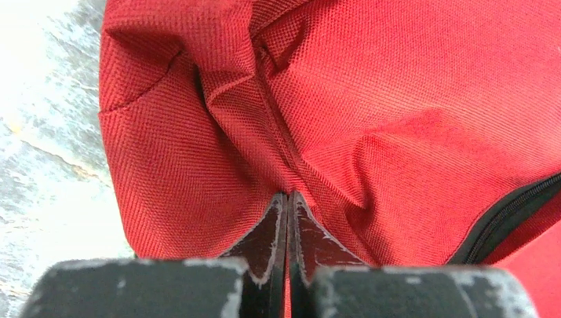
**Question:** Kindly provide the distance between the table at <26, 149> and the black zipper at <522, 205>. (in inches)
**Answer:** Approximately 9.8 inches.

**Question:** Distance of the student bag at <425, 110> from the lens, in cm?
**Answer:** Depth: 14.4 centimetres.

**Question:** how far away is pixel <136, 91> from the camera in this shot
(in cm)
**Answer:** Estimated at 11.7 centimetres.

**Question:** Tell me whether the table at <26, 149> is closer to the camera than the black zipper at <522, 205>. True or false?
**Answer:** True

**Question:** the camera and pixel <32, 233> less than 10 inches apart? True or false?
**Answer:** True

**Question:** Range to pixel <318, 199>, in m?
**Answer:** Estimated at 0.153 metres.

